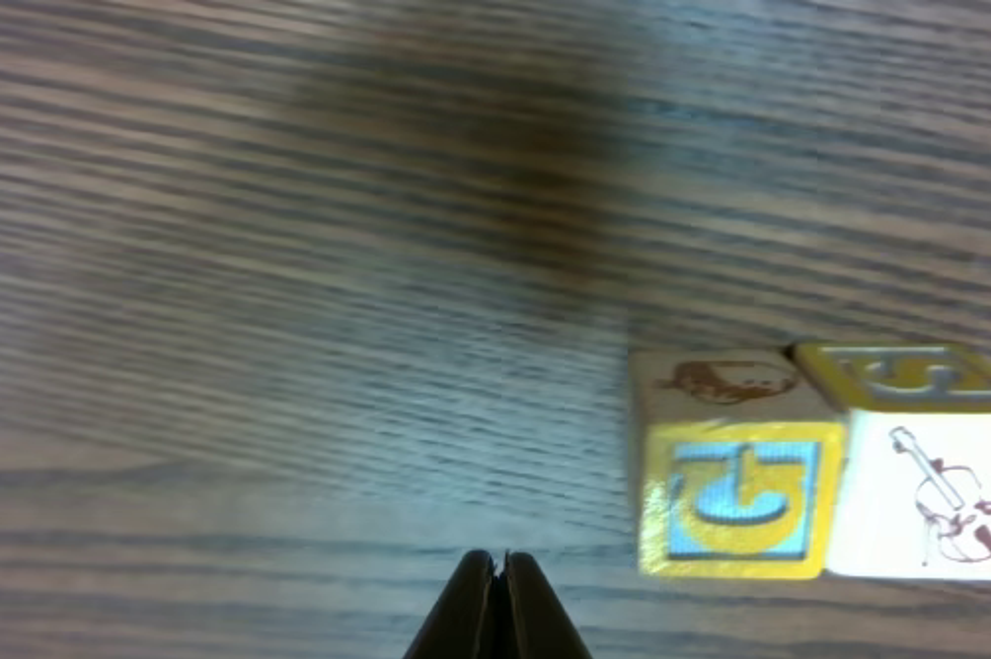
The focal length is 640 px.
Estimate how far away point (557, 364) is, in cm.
12.8
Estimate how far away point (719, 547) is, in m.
0.10
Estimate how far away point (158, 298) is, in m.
0.13
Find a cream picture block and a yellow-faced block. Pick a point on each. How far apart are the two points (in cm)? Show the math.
Cream picture block: at (950, 427), depth ≈ 9.3 cm
Yellow-faced block: at (735, 427), depth ≈ 9.6 cm
Offset across the image ≈ 3.1 cm
Depth offset = 9.6 - 9.3 = 0.3 cm
Total distance = sqrt(offset across the image^2 + depth offset^2) = sqrt(3.1^2 + 0.3^2) = 3.1 cm
